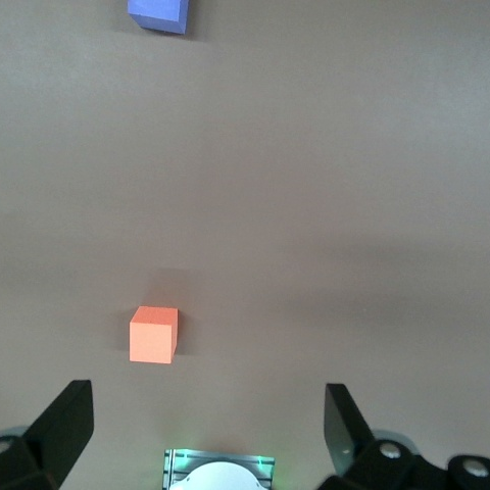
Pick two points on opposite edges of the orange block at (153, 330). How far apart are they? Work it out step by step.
Actual size: about 8.0 cm
Opposite edges: (152, 361), (154, 307)
Size in the image = sqrt((154 - 152)^2 + (361 - 307)^2) = 54 px
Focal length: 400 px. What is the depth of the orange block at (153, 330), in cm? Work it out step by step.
Depth = focal length * actual size / size in the image = 400 * 8.0 / 54 = 59.3 cm
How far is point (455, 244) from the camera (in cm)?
59.1
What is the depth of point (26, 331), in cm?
62.7
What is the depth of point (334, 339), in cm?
63.4
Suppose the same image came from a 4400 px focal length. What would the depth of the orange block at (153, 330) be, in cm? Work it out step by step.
Depth = focal length * actual size / size in the image = 4400 * 8.0 / 54 = 651.9 cm
